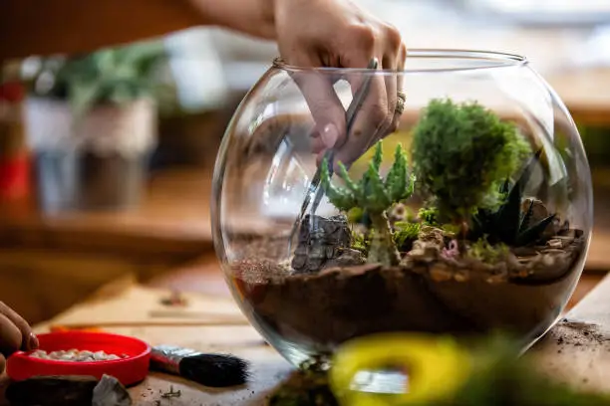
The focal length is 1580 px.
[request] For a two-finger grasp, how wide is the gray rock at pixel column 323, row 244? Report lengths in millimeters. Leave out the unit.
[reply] 38
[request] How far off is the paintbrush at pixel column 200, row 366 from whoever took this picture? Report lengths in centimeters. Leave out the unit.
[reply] 110.6
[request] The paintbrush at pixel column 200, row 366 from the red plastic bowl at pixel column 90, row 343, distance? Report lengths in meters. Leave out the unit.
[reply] 0.107
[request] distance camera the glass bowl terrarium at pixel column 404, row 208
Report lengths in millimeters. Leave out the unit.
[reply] 1053
